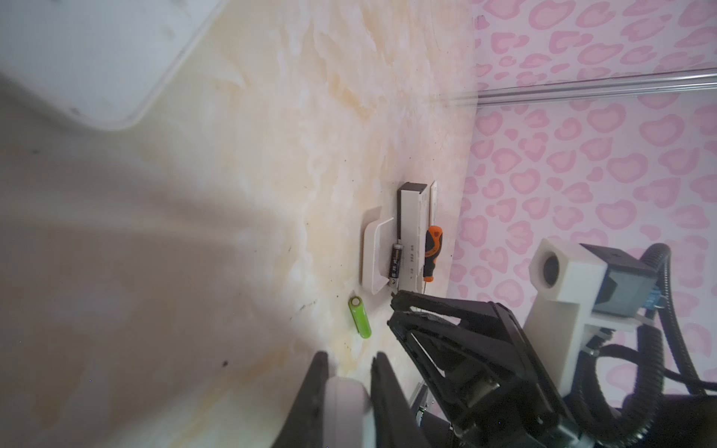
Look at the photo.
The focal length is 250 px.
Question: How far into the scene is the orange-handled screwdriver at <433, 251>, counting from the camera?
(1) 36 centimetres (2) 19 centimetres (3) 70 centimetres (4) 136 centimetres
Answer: 1

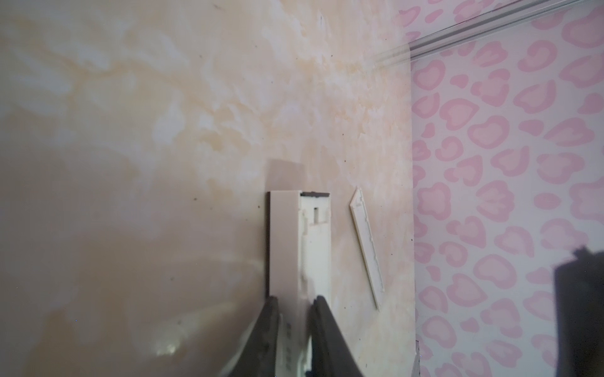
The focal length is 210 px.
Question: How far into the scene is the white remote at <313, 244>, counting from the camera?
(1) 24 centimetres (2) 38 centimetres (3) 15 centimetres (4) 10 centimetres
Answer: 4

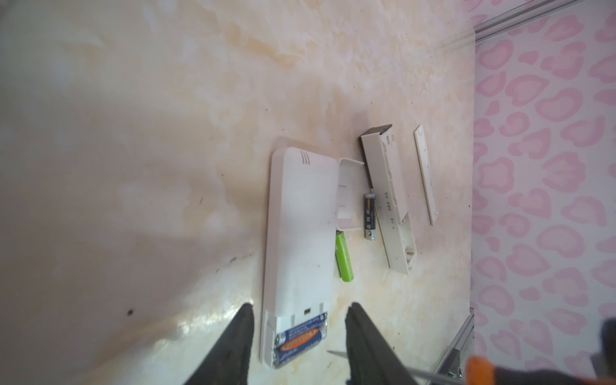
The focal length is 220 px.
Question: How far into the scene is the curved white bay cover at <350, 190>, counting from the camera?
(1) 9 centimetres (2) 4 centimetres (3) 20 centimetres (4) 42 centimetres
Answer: 3

